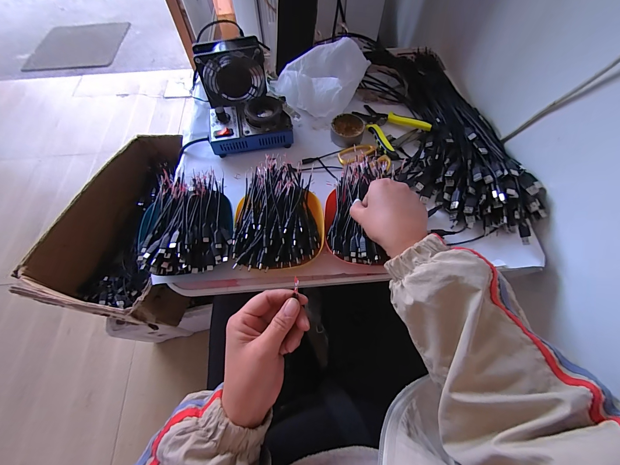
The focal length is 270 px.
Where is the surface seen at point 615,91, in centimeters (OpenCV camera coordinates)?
(36.6, -16.9, 32.4)

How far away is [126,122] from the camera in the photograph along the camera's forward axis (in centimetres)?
130.7

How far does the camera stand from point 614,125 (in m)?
0.333

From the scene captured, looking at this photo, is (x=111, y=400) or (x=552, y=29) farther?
(x=111, y=400)

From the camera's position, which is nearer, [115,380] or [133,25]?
[115,380]

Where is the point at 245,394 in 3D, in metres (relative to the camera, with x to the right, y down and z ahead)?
(-0.060, 0.149, 0.248)

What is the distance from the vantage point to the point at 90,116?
1.341 m

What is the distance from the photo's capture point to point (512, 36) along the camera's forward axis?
1.468 feet

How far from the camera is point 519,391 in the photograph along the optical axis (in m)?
0.236

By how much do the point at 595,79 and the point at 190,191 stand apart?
563 mm

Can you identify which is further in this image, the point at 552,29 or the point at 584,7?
the point at 552,29

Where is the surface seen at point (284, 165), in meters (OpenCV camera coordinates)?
(-0.043, -0.110, 0.443)

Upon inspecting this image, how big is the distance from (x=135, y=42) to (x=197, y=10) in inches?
24.87

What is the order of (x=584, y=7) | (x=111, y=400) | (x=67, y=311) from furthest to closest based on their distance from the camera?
(x=67, y=311) > (x=111, y=400) > (x=584, y=7)

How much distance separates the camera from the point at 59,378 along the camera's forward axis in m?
0.790

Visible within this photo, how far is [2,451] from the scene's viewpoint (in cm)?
71.3

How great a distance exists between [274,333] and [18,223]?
1370 millimetres

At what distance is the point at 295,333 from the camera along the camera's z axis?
29.1 centimetres

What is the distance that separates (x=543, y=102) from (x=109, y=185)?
35.79 inches

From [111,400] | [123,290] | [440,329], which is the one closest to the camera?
[440,329]

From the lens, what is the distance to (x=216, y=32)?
4.031 ft

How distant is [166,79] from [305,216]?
143.2 cm

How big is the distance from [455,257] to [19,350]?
122.0cm
